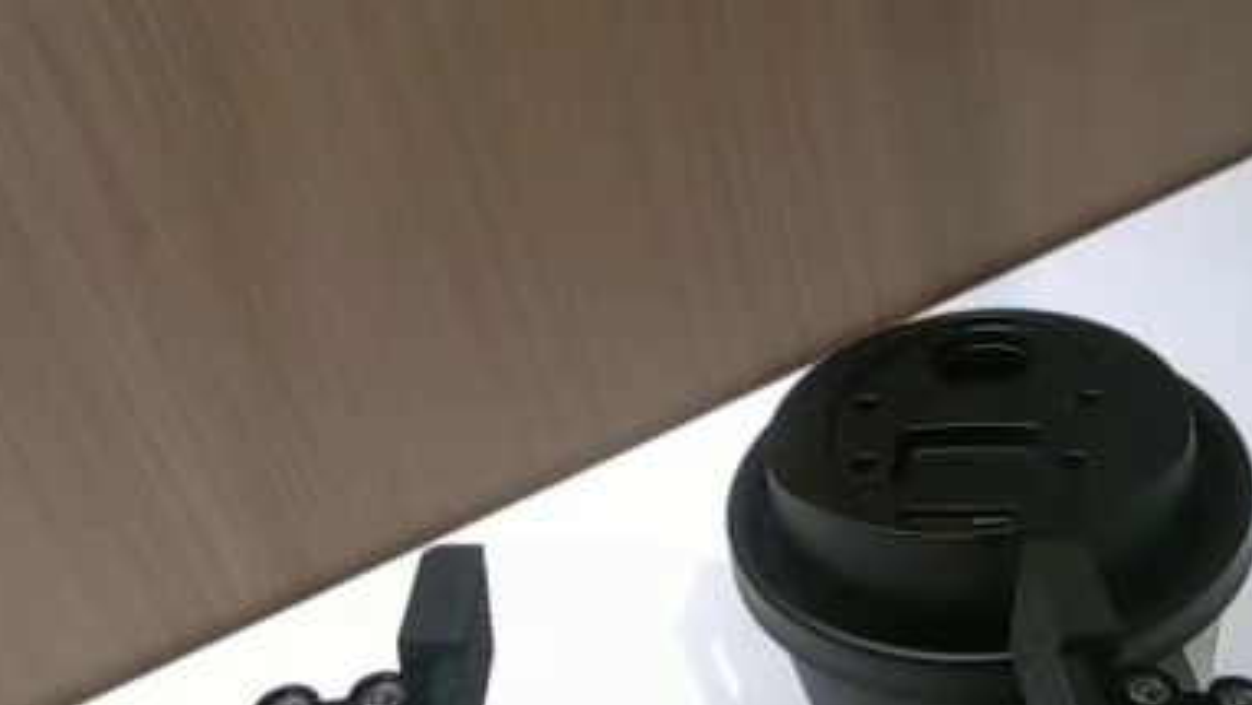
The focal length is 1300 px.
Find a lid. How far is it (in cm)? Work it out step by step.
Pixel: (948, 441)
Edges: (731, 498), (1249, 480)
Size in the image = sqrt((1249 - 731)^2 + (498 - 480)^2) = 518 px
Real size ≈ 8.2 cm
Depth = focal length * real size / size in the image = 1300 * 8.2 / 518 = 20.6 cm
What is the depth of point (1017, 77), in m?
0.437
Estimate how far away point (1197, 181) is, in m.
0.499
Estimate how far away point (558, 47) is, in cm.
36.0
